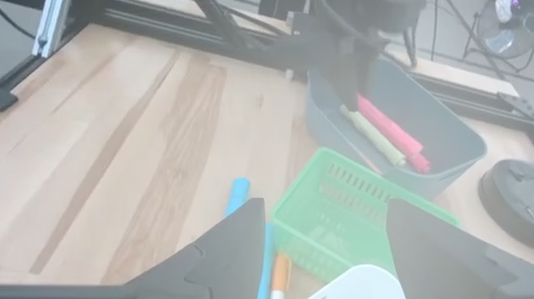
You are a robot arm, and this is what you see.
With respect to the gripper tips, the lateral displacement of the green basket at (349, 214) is 4.9 centimetres to the right.
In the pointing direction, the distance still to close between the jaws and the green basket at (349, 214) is 23.4 centimetres.
